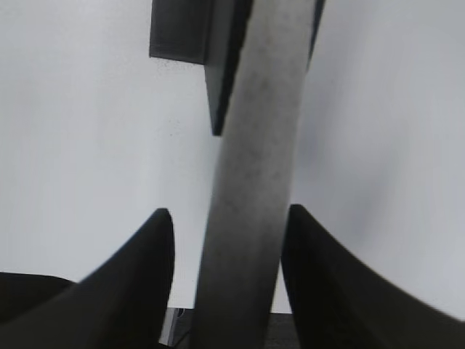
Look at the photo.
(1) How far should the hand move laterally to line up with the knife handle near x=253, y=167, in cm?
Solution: right 0.5 centimeters
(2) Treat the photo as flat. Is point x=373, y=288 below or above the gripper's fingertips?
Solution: below
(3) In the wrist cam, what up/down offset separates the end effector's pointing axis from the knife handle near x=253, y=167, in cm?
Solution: up 3.9 centimeters
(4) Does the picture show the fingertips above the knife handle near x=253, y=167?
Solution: no
